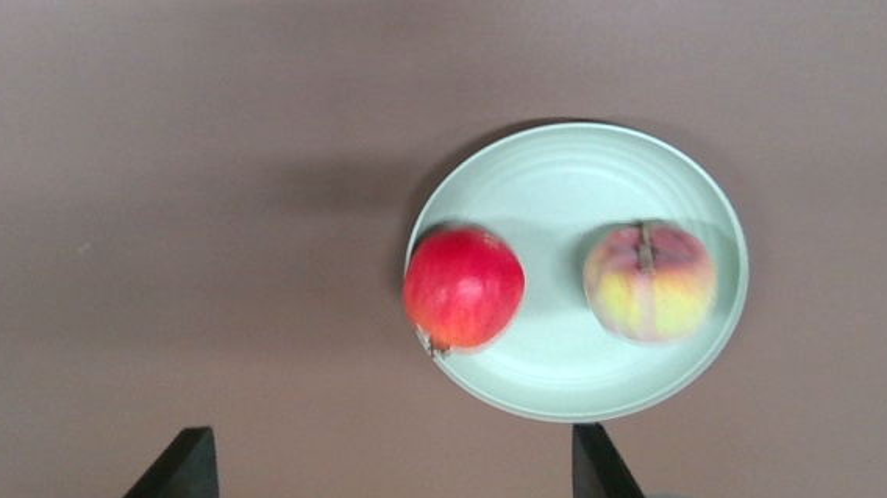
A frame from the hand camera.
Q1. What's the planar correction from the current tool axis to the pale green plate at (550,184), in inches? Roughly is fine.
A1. 4 inches to the right / 2 inches up

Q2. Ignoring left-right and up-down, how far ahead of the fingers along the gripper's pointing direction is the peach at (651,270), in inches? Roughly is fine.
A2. 8 inches

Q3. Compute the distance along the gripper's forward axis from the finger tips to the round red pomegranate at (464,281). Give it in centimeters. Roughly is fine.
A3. 21 centimeters

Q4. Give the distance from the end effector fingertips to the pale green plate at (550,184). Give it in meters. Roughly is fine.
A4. 0.28 meters

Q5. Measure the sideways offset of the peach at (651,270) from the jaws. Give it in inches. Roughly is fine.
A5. 6 inches to the right

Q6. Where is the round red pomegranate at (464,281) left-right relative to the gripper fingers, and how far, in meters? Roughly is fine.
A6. 0.03 meters to the right

